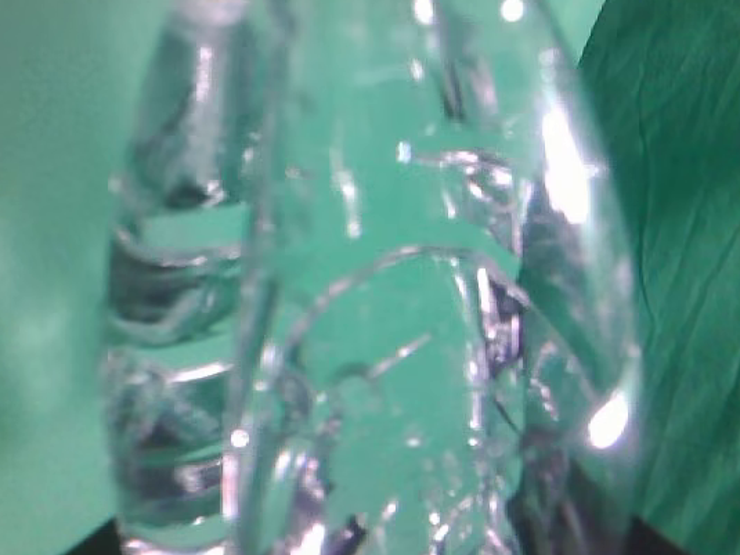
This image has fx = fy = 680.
point (x=656, y=11) z distance from camera = 48 centimeters.
point (x=701, y=359) rearward offset from point (x=53, y=418) = 23 centimeters.
point (x=26, y=321) distance from viewpoint = 15 centimeters.
farther from lens, point (x=635, y=338) or point (x=116, y=78) = Point (x=635, y=338).
point (x=94, y=397) distance from lens = 17 centimeters.
measured distance point (x=635, y=338) to point (x=53, y=418) = 34 centimeters.
